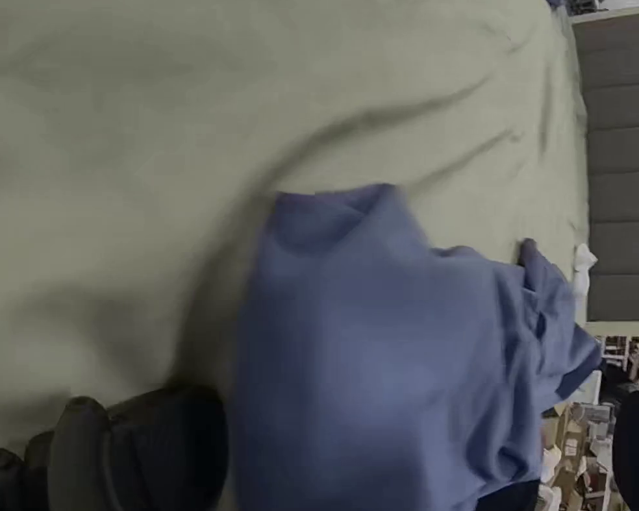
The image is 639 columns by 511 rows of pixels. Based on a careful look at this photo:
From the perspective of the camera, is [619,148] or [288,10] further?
[619,148]

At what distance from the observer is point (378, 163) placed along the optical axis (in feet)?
0.460

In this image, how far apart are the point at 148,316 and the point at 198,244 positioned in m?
0.021

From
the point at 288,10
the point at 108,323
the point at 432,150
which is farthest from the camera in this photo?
the point at 432,150

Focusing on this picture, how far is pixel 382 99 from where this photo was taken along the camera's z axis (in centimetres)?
14.0

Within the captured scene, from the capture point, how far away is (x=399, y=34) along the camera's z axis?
147mm

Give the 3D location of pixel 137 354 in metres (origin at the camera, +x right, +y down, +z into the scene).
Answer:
(-0.043, 0.023, 0.079)

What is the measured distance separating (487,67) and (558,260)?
372 millimetres

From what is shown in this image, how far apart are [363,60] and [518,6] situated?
366 millimetres

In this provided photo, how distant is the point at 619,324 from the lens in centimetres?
82.1

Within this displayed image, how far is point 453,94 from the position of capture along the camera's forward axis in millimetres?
189

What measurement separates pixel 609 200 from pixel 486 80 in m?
0.969

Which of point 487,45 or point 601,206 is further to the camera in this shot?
point 601,206

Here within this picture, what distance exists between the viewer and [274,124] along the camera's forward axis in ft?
0.339

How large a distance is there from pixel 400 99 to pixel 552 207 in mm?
405

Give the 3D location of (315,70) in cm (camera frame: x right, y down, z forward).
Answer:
(-0.4, -6.0, 11.3)

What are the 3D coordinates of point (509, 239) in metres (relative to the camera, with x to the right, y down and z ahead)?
(0.155, -0.011, 0.274)

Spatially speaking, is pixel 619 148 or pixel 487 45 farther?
pixel 619 148

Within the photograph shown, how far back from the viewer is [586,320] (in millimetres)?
870

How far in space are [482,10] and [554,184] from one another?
1.077ft

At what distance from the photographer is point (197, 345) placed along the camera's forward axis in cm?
9.2

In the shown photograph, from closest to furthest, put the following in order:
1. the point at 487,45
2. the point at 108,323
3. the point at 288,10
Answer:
the point at 108,323
the point at 288,10
the point at 487,45

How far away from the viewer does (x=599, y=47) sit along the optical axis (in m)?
0.871
